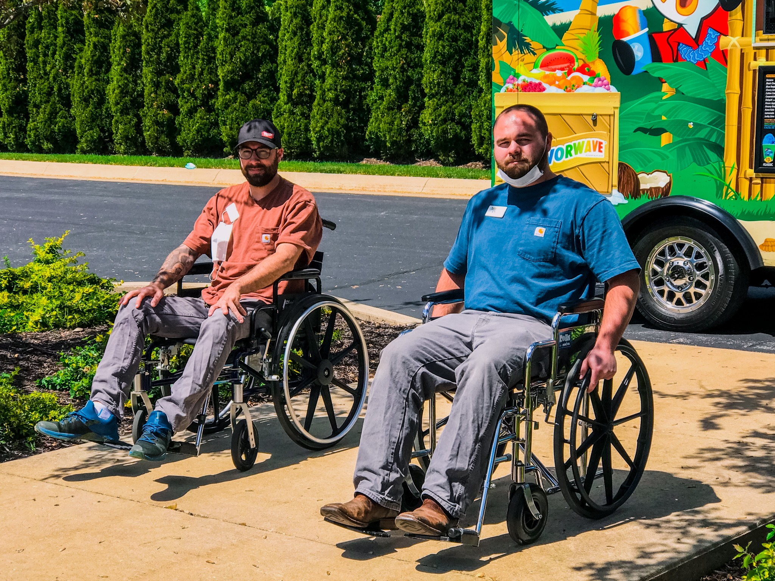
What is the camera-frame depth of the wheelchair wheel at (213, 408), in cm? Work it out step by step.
Edge pixels: (225, 383), (195, 432)
True size parallel to the image plane ≈ 28.9 cm
Size in pixels = √((225 - 195)² + (432 - 383)²) = 57 px
Focal length ≈ 1030 px
Depth = focal length · true size / size in pixels = 1030 · 28.9 / 57 = 522.2 cm
